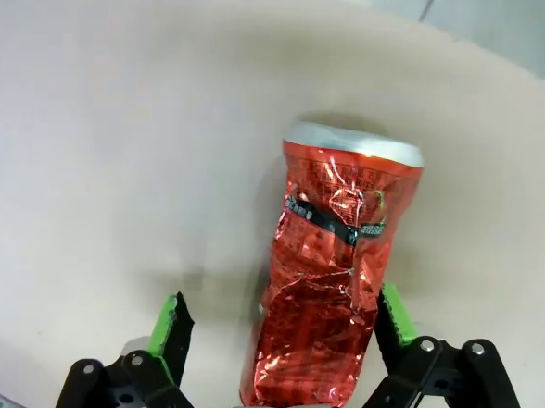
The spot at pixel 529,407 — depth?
7.5 in
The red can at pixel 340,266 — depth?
4.1 in
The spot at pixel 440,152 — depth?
5.4 in
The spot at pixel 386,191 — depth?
3.9 in
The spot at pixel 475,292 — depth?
6.1 in
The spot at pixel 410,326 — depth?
4.2 in
